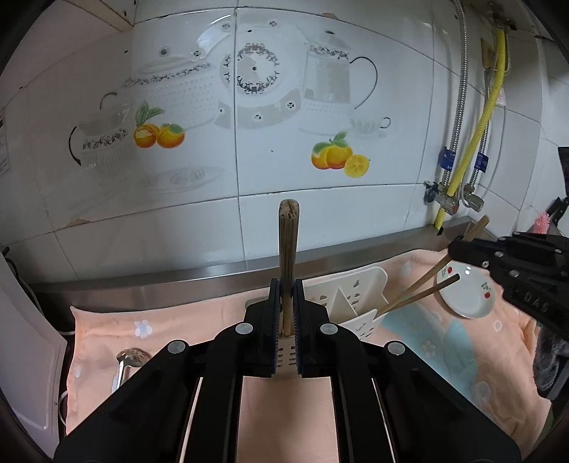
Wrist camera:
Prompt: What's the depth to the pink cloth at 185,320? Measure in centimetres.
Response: 31.3

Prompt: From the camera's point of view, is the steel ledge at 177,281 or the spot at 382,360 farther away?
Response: steel ledge at 177,281

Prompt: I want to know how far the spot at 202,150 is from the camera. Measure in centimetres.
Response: 23.3

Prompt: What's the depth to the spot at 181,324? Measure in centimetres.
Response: 31.2

